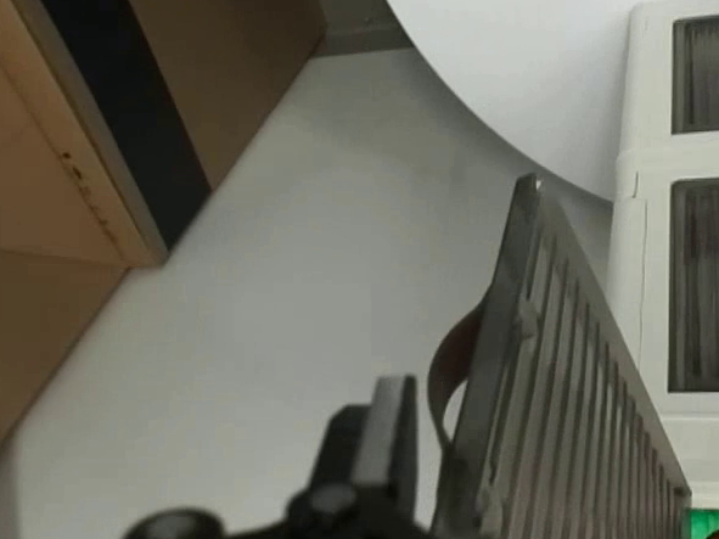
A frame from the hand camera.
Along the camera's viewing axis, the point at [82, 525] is 92.5 centimetres out.
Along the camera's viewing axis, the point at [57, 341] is 116.2 centimetres out.
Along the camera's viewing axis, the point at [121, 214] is 120.4 centimetres out.
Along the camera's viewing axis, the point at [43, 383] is 112.8 centimetres out.
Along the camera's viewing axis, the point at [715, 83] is 69.0 centimetres out.
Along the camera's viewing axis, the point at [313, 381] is 99.0 centimetres out.
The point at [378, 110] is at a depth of 144.5 centimetres.
